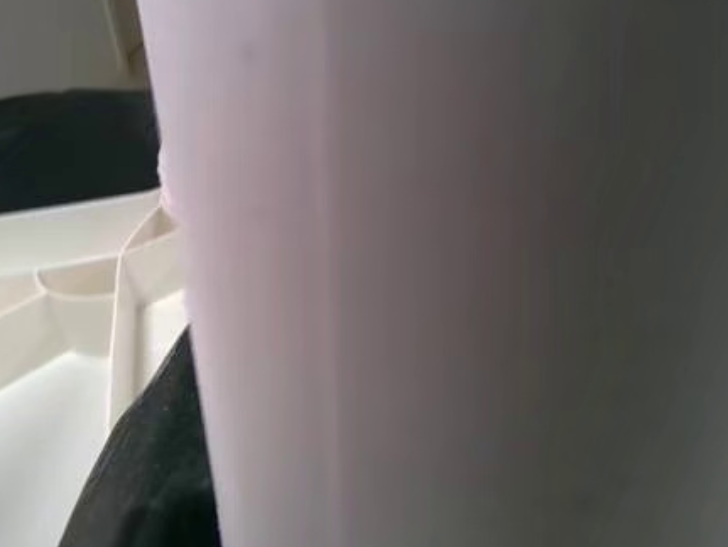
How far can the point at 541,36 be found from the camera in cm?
4.3

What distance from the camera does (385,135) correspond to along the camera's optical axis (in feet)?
0.15

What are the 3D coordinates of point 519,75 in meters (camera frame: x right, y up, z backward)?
(0.010, 0.013, -0.044)

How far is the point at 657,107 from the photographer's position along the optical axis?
0.145 feet

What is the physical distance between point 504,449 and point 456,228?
0.02 metres

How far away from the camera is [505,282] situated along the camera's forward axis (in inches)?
1.96

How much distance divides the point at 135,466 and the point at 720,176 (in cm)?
5.3

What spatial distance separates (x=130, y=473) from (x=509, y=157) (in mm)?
43

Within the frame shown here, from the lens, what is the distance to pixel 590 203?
0.05 meters

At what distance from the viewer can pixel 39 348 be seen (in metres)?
0.28

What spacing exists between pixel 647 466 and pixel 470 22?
3.9cm

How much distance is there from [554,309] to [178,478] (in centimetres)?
3.6

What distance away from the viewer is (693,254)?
4.9cm

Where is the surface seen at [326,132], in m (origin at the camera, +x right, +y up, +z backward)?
(-0.003, 0.010, -0.048)

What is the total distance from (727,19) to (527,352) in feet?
0.09

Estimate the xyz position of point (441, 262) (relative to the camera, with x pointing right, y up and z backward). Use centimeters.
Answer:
(0.6, 0.1, -5.0)

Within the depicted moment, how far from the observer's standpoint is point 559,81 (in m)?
0.04

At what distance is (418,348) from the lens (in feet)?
0.17
